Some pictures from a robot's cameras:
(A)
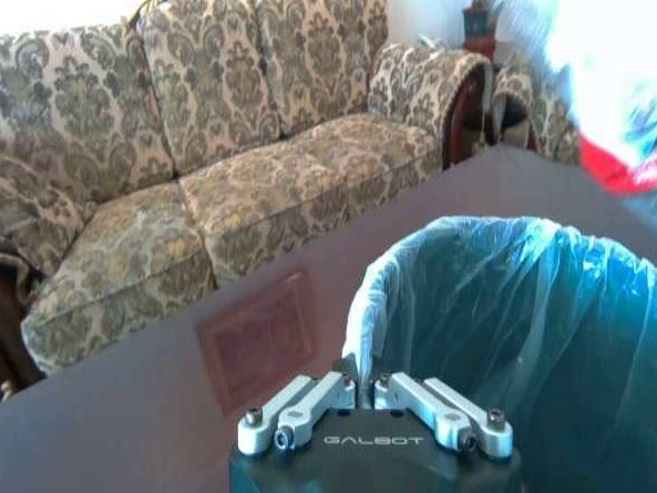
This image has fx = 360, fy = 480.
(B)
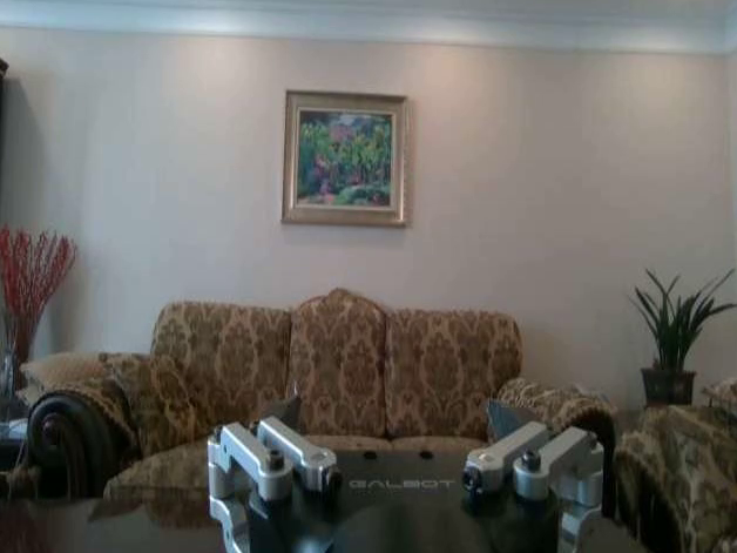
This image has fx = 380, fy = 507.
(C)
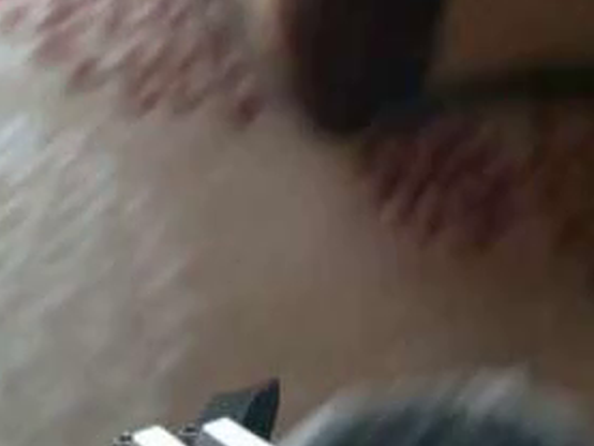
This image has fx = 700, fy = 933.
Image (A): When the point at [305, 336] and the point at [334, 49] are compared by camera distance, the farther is the point at [334, 49].
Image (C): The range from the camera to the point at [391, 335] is 70 centimetres.
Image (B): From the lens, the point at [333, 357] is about 204 centimetres away.
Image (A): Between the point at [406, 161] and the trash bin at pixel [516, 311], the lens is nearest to the trash bin at pixel [516, 311].
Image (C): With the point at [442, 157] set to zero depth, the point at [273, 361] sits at -21 centimetres.
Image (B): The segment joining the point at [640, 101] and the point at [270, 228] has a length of 254 centimetres.
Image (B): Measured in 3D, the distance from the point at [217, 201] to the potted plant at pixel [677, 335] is 283 centimetres.
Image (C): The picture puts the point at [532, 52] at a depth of 86 centimetres.
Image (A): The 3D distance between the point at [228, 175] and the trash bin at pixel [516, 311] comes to 137 centimetres.
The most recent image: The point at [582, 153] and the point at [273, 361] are 48 centimetres apart.
